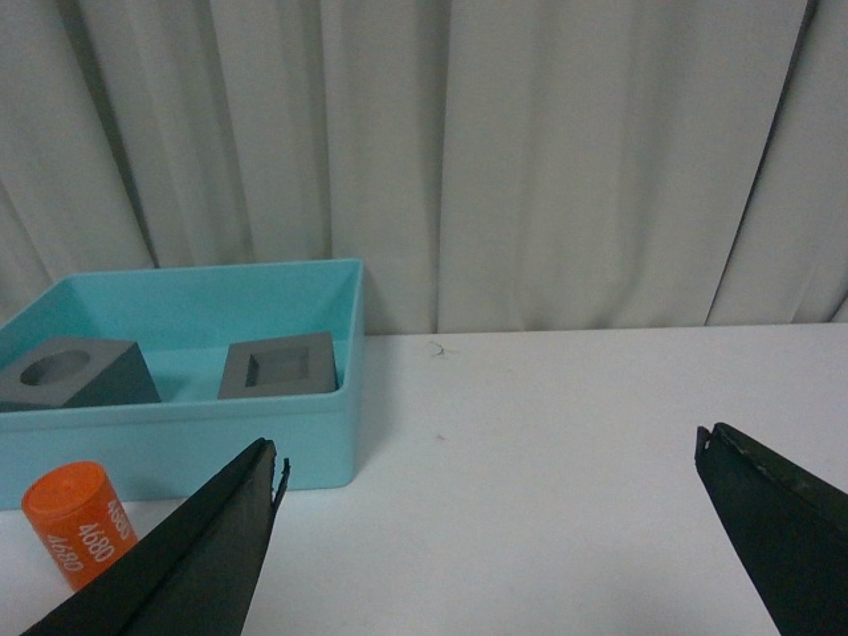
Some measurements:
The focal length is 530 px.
Q: What's the left-right, up-down, front-back correction to get the jaws on the cylinder? (in cm)
A: Left 22.1 cm, down 19.6 cm, forward 13.9 cm.
